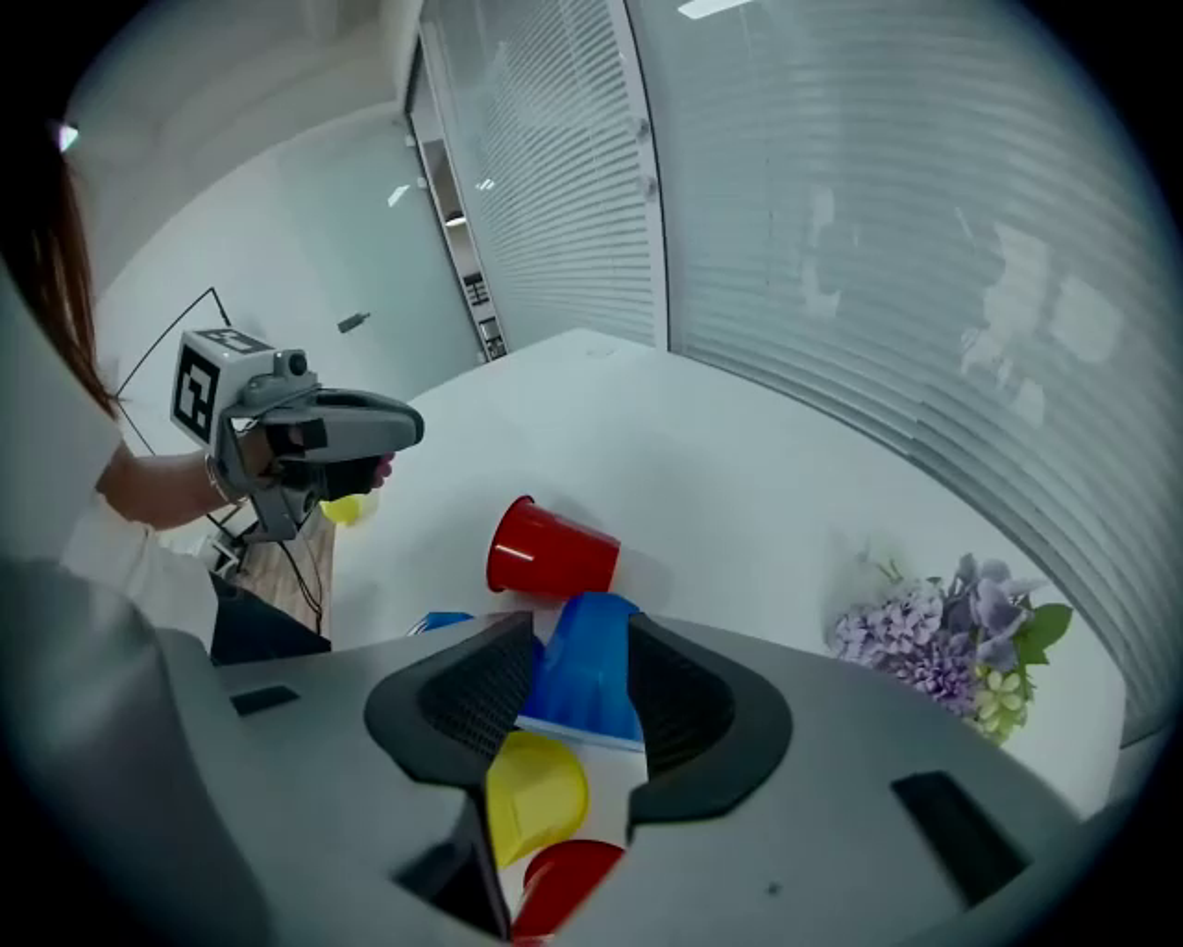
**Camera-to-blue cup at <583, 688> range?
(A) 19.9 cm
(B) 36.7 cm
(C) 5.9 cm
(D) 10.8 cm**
(D) 10.8 cm

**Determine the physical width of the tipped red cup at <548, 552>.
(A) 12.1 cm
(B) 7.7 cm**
(B) 7.7 cm

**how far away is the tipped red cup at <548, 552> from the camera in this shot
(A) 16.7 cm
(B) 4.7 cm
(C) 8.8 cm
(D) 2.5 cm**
(A) 16.7 cm

